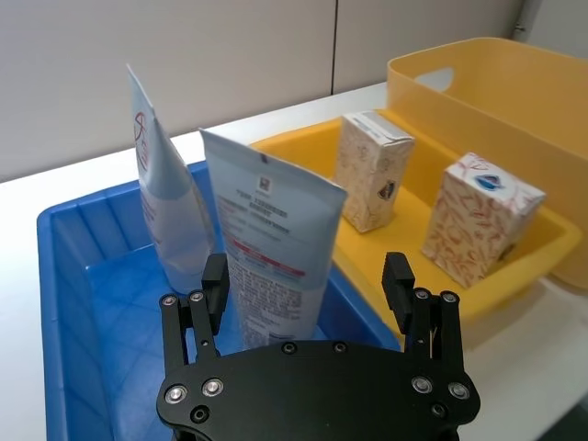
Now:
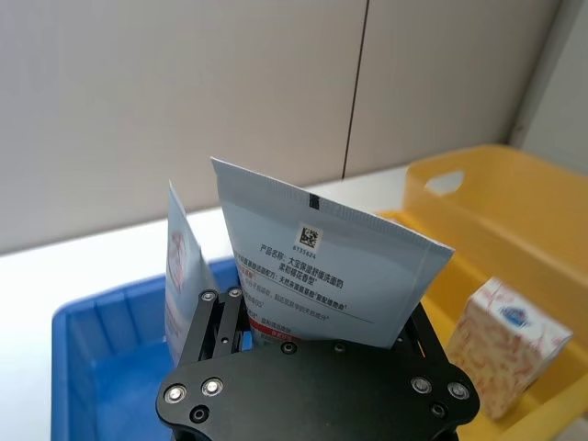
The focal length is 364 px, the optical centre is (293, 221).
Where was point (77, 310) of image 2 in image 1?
[60, 210]
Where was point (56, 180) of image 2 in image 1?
[29, 96]
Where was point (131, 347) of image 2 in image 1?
[121, 250]
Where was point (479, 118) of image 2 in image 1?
[476, 21]
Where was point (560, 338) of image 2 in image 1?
[532, 198]
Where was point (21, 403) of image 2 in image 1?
[22, 299]
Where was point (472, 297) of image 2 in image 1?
[447, 169]
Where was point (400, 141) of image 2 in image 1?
[390, 50]
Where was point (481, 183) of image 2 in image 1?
[472, 80]
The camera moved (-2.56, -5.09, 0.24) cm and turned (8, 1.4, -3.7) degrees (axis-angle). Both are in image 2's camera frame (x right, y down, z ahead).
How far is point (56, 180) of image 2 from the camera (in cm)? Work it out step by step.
Match in image 1: (29, 96)
Lens distortion: small
Corrected for the turn = (29, 96) rotated by (-8, -1.4, 3.7) degrees = (33, 132)
Disparity in y = 132 - 180 = -48 px
Pixels from centre = 132 - 221 = -89 px
Depth = (focal length * move down - pixels from centre * move ahead) / disparity = (364 * (-5.09) - (-89) * 0.24) / (-48) = (-1852.76 - (-21.36)) / (-48) = -1831.4 / (-48) = 38.2 cm
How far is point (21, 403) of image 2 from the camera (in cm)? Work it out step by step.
Match in image 1: (22, 299)
Lens distortion: small
Corrected for the turn = (22, 299) rotated by (-8, -1.4, 3.7) degrees = (-9, 337)
Disparity in y = 337 - 403 = -66 px
Pixels from centre = 337 - 221 = 116 px
Depth = (focal length * move down - pixels from centre * move ahead) / disparity = (364 * (-5.09) - 116 * 0.24) / (-66) = (-1852.76 - 27.84) / (-66) = -1880.6 / (-66) = 28.5 cm
